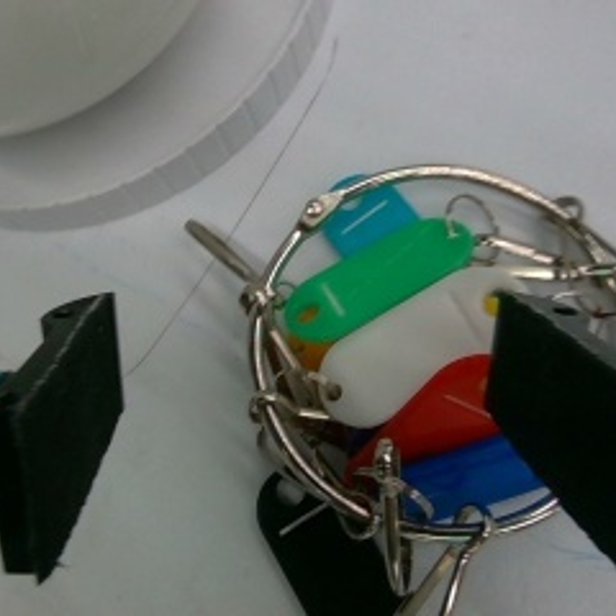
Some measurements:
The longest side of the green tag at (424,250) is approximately 4.6 centimetres.
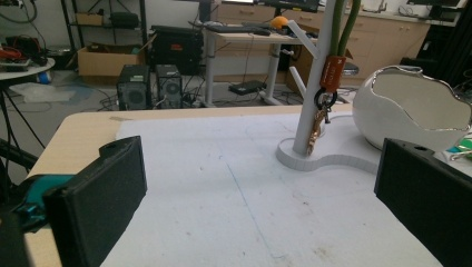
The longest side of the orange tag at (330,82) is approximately 3.6 centimetres.
